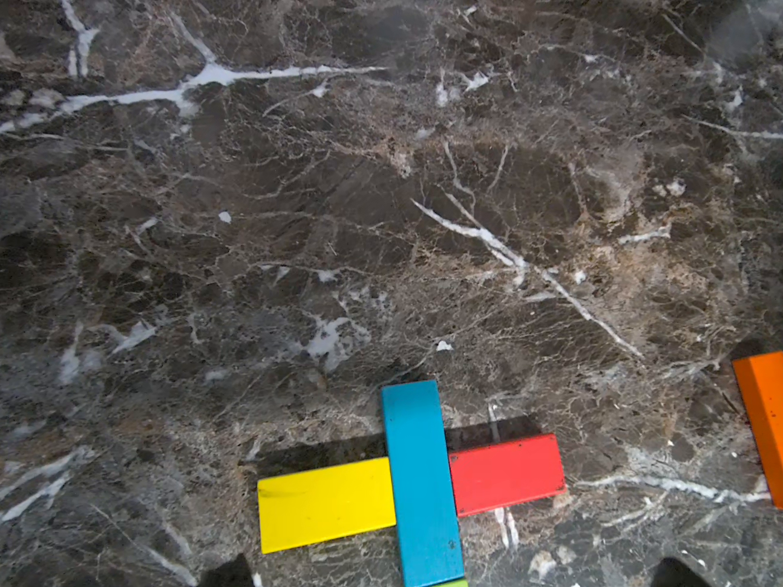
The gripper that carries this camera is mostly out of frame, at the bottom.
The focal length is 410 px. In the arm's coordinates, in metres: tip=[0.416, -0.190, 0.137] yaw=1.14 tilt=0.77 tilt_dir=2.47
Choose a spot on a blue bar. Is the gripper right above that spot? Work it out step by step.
Blue bar: at (426, 535)
Where the gripper would land: (394, 522)
Gap right in the image: about 0.015 m
Gap up in the image: about -0.005 m
Image right, in the arm's axes = (cos(yaw), sin(yaw)) = (cos(1.14), sin(1.14)) = (0.418, 0.909)
Image up, in the arm's axes = (-sin(yaw), cos(yaw)) = (-0.909, 0.418)
Move = gap right * image right + gap up * image up = 0.015 * (0.418, 0.909) + (-0.005) * (-0.909, 0.418) = (0.011, 0.012) m
Goal = tip + move = (0.416, -0.190) + (0.011, 0.012) = (0.427, -0.178) m
Length of the move = sqrt(0.011^2 + 0.012^2) = 0.016 m
Lined up (within 0.02 m)? 0.016 < 0.02, so yes
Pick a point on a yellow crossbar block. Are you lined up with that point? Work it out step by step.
Yellow crossbar block: at (334, 502)
Where the gripper would land: (394, 522)
Gap right in the image: about -0.028 m
Gap up in the image: about 0.009 m
Image right, in the arm's axes = (cos(yaw), sin(yaw)) = (cos(1.14), sin(1.14)) = (0.418, 0.909)
Image up, in the arm's axes = (-sin(yaw), cos(yaw)) = (-0.909, 0.418)
Move = gap right * image right + gap up * image up = -0.028 * (0.418, 0.909) + 0.009 * (-0.909, 0.418) = (-0.020, -0.022) m
Goal = tip + move = (0.416, -0.190) + (-0.020, -0.022) = (0.396, -0.212) m
Length of the move = sqrt((-0.020)^2 + (-0.022)^2) = 0.030 m
Lined up (within 0.02 m)? 0.030 >= 0.02, so no
